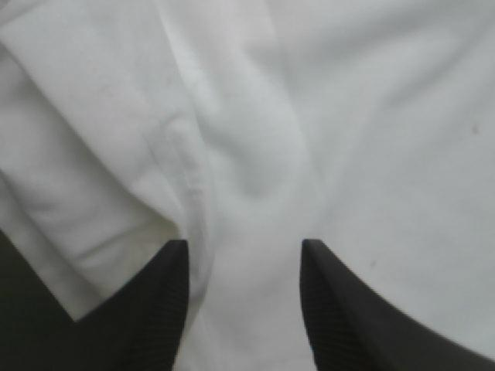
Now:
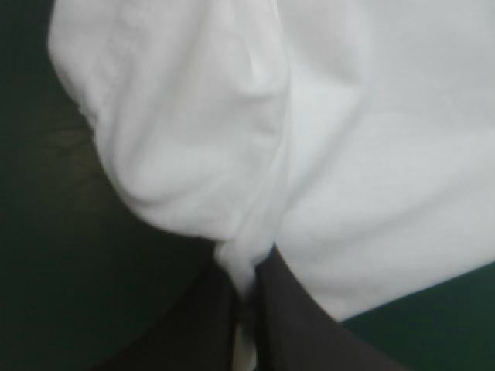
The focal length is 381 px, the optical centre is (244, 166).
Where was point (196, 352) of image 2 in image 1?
on the gripper
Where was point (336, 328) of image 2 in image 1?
on the gripper
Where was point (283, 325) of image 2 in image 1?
on the gripper
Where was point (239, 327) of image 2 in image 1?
on the gripper
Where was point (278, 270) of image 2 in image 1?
on the gripper
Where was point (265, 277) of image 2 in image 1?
on the gripper
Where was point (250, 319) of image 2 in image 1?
on the gripper
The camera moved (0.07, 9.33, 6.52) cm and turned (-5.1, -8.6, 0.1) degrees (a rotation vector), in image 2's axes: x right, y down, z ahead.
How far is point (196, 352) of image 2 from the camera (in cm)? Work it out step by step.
Same point in image 1: it moves with the camera, so can't triangulate
Depth by eye ≈ 6.3 cm
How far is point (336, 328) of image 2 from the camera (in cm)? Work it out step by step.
Same point in image 1: it moves with the camera, so can't triangulate
Depth by eye ≈ 7.2 cm
